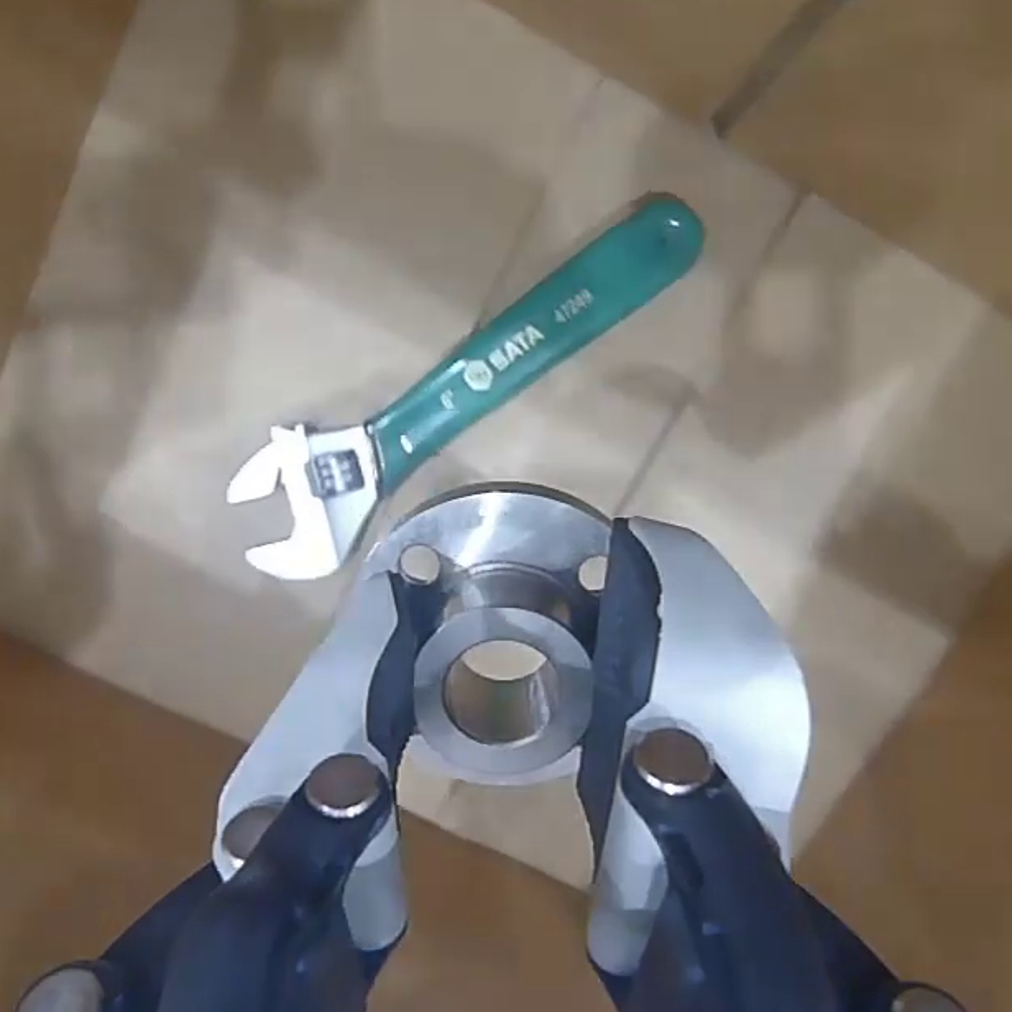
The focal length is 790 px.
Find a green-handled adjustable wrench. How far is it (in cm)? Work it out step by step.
Pixel: (462, 390)
Edges: (291, 511), (662, 194)
Size in pixels = sqrt((662 - 291)^2 + (511 - 194)^2) = 488 px
Actual size: about 13.7 cm
Depth = focal length * actual size / size in pixels = 790 * 13.7 / 488 = 22.2 cm
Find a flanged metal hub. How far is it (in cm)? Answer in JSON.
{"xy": [495, 700], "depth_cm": 13.1}
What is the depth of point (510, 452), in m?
0.235
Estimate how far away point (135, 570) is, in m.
0.241
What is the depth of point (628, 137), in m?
0.211
